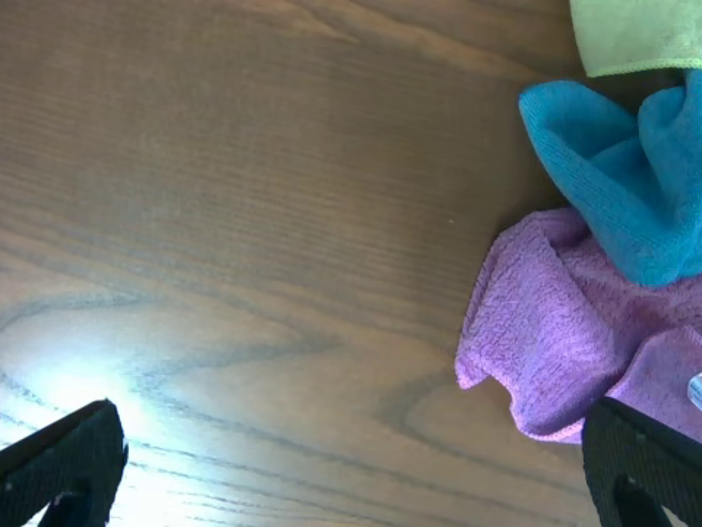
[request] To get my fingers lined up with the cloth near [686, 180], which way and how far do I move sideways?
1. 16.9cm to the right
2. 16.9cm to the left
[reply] 1
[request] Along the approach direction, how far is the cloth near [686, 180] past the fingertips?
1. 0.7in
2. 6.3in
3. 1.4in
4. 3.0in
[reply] 2
